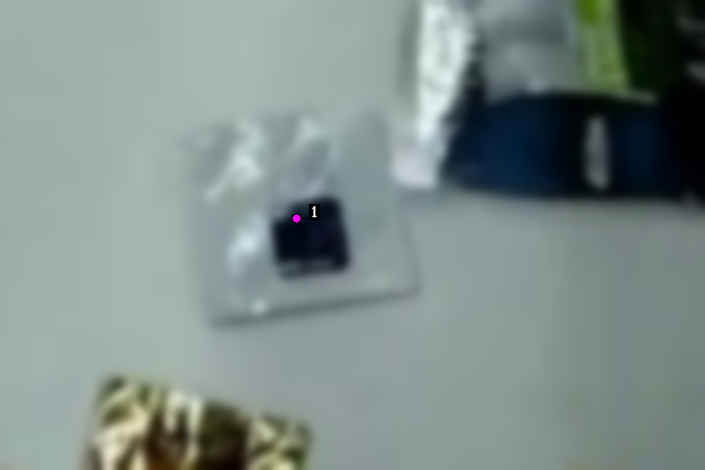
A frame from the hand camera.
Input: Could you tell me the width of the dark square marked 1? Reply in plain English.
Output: Around 0.8 inches across.
